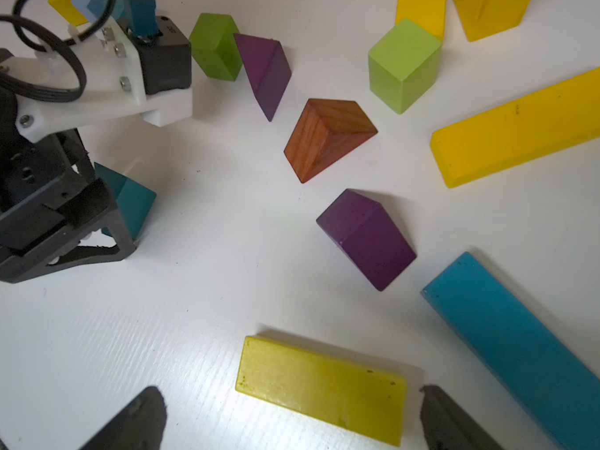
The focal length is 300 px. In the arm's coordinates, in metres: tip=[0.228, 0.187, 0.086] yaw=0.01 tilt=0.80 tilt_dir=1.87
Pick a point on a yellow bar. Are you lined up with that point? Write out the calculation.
Yellow bar: pixel (321, 392)
Where the gripper would land, going straight down: (323, 377)
Offset right in the image: about -0.001 m
Offset up in the image: about -0.007 m
Image right, in the arm's axes = (cos(yaw), sin(yaw)) = (cos(0.01), sin(0.01)) = (1.000, 0.010)
Image up, in the arm's axes = (-sin(yaw), cos(yaw)) = (-0.010, 1.000)
Move = offset right * image right + offset up * image up = -0.001 * (1.000, 0.010) + (-0.007) * (-0.010, 1.000) = (-0.001, -0.007) m
Goal = tip + move = (0.228, 0.187) + (-0.001, -0.007) = (0.227, 0.180) m
Length of the move = sqrt((-0.001)^2 + (-0.007)^2) = 0.007 m
Lined up (within 0.02 m)? 0.007 < 0.02, so yes
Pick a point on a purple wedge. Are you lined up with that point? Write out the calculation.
Purple wedge: pixel (366, 238)
Where the gripper would land, going straight down: (323, 377)
Offset right in the image: about 0.027 m
Offset up in the image: about 0.066 m
Image right, in the arm's axes = (cos(yaw), sin(yaw)) = (cos(0.01), sin(0.01)) = (1.000, 0.010)
Image up, in the arm's axes = (-sin(yaw), cos(yaw)) = (-0.010, 1.000)
Move = offset right * image right + offset up * image up = 0.027 * (1.000, 0.010) + 0.066 * (-0.010, 1.000) = (0.026, 0.066) m
Goal = tip + move = (0.228, 0.187) + (0.026, 0.066) = (0.254, 0.253) m
Length of the move = sqrt(0.026^2 + 0.066^2) = 0.071 m
Lined up (within 0.02 m)? 0.071 >= 0.02, so no
